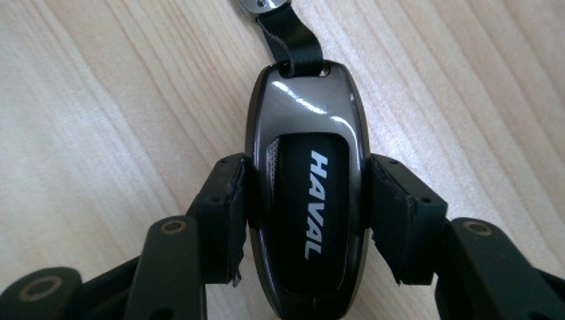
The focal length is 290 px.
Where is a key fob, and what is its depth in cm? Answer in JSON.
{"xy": [307, 142], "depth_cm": 8.2}
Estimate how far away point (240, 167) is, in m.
0.086
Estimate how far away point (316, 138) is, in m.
0.082
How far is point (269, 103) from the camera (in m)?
0.079
